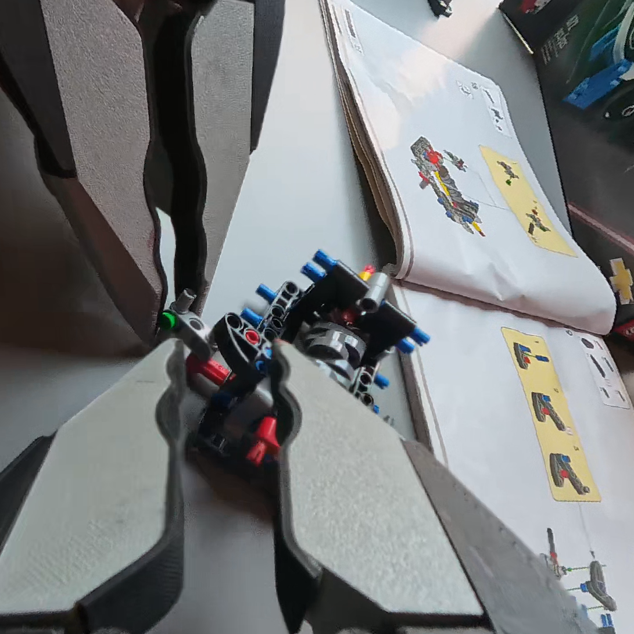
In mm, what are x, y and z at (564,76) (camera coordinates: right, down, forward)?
(227, -223, 551)

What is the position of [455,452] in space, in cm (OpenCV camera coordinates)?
(6.3, 6.6, 22.9)

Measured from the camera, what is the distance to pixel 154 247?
0.144 m

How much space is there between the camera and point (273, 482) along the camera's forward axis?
0.162m

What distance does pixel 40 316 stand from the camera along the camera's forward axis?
149 mm

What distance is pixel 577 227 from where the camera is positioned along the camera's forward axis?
1.448ft

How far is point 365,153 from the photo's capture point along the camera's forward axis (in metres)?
0.305

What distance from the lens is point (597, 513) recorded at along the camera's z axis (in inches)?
10.53

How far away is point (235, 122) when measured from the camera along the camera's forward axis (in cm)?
15.6

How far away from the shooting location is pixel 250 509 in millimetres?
158

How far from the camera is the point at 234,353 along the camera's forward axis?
152 mm

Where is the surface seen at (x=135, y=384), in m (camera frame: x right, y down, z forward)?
(-0.043, 0.016, 0.103)
